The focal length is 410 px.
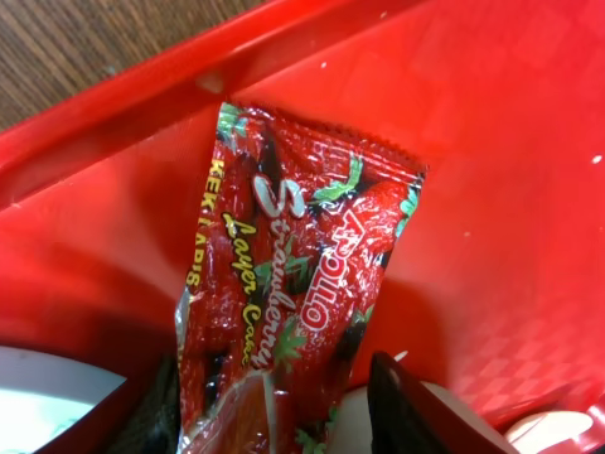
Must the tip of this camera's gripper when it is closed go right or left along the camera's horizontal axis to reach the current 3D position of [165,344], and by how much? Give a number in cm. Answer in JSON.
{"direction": "left", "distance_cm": 3.3}

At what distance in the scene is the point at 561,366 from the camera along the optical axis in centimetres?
21.5

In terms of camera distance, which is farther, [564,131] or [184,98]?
[564,131]

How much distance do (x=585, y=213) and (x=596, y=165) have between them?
0.066ft

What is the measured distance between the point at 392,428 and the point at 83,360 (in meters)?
0.084

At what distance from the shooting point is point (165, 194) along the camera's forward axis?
0.301ft

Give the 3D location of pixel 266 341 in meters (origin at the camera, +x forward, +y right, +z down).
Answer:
(0.089, -0.008, 0.025)

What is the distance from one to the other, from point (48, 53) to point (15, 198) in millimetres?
30

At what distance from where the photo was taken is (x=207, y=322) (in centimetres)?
8.7

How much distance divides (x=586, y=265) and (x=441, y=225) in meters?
0.083

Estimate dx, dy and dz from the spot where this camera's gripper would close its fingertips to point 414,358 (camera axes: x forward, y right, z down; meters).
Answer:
(0.069, 0.051, 0.018)

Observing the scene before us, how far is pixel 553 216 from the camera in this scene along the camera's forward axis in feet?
0.472

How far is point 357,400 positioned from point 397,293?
0.143ft

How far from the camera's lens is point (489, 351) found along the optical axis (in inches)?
7.19

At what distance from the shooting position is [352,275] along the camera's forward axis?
0.094 meters

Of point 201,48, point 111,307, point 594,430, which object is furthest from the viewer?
point 594,430

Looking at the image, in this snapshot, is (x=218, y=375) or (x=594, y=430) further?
(x=594, y=430)

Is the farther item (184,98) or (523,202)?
(523,202)

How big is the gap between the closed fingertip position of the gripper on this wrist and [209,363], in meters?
0.016

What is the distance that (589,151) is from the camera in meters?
0.132

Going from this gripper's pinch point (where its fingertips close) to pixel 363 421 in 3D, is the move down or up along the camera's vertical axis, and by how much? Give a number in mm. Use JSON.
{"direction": "down", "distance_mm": 32}

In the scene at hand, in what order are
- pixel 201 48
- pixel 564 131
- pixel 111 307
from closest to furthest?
pixel 201 48
pixel 111 307
pixel 564 131

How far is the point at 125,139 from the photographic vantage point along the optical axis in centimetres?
8.2

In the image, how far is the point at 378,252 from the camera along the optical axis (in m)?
0.096

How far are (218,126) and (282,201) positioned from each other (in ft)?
0.068

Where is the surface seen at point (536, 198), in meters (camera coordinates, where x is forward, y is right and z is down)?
(0.136, 0.075, -0.009)

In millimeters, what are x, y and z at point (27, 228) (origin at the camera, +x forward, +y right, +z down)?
(85, -60, 0)
